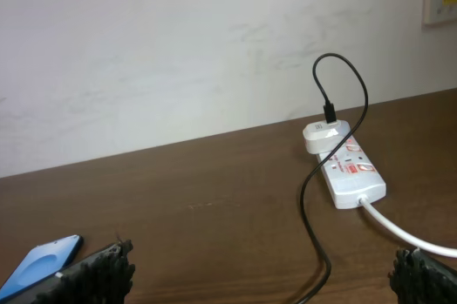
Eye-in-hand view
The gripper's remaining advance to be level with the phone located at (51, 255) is 8.3 inches.
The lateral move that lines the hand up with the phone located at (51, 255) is 11.2 inches left.
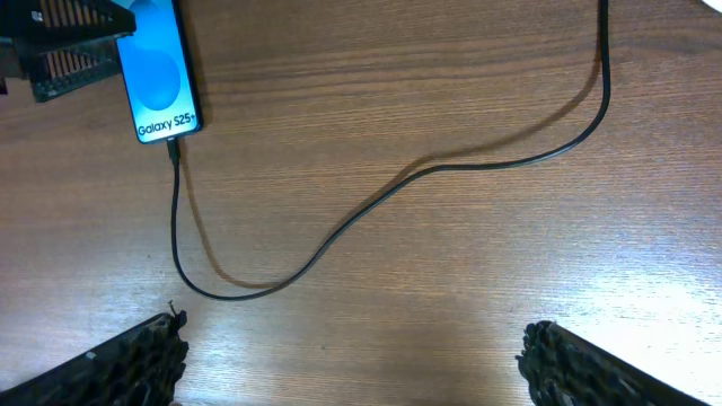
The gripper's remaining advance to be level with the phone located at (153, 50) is 11.9 inches.
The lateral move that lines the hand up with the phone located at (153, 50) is 7.7 inches left.
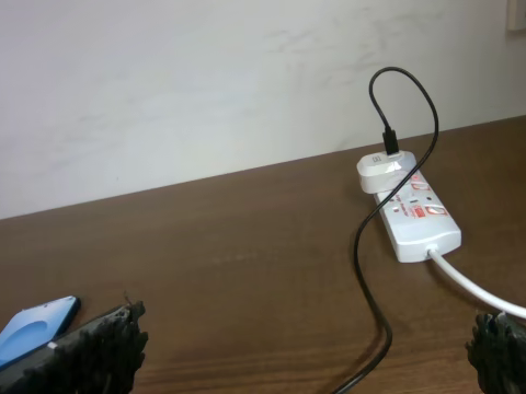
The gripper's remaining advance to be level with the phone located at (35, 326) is 8.0 inches.
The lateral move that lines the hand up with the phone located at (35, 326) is 11.4 inches left.
